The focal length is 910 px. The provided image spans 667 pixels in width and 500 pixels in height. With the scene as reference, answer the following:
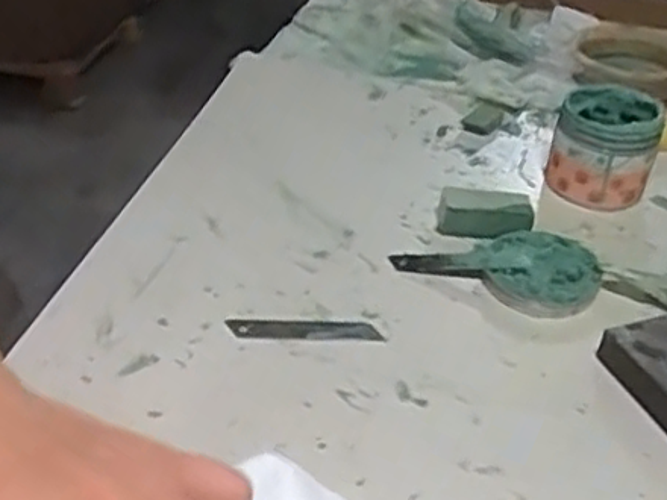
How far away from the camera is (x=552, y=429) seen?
554mm

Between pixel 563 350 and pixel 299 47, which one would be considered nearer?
pixel 563 350

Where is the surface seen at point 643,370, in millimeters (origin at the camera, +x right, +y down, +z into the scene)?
(195, 76, 572)

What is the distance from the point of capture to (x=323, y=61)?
1000 millimetres

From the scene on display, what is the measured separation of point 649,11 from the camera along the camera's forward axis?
1084 mm

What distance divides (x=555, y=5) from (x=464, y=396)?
0.67 m

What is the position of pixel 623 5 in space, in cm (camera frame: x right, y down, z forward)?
(34.8, -29.4, 109.0)

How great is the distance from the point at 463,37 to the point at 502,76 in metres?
0.10

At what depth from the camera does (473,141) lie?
825 millimetres

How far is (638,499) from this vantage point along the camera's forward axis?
1.676 ft

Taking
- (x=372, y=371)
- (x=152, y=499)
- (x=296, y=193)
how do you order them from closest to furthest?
(x=152, y=499) < (x=372, y=371) < (x=296, y=193)

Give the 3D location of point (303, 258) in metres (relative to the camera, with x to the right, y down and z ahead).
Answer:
(-0.022, 0.006, 0.663)

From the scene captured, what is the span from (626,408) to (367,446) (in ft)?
0.55

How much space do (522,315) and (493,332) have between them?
0.095ft

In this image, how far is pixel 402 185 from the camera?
2.459 feet

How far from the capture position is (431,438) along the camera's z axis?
21.13 inches

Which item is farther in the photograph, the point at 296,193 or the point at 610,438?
the point at 296,193

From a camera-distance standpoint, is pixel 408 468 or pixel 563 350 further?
pixel 563 350

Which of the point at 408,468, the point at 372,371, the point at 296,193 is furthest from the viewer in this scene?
the point at 296,193

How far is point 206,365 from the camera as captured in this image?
57.9 centimetres

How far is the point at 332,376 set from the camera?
1.873 feet

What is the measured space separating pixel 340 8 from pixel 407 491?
705 mm

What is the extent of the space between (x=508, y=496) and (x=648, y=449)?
0.332 feet
